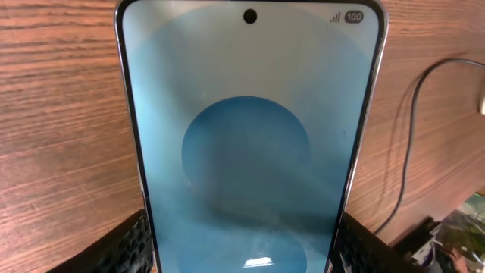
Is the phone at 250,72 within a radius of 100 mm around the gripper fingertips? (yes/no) Yes
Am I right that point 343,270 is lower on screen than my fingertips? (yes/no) Yes
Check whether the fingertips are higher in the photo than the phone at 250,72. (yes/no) No
